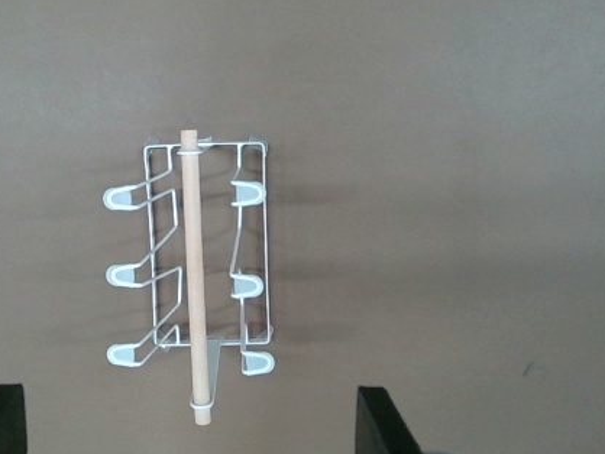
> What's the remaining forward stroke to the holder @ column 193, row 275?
I'd say 293 mm.
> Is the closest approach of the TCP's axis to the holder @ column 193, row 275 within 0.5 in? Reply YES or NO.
NO
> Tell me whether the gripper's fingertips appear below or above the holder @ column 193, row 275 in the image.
The gripper's fingertips appear below the holder @ column 193, row 275 in the image.
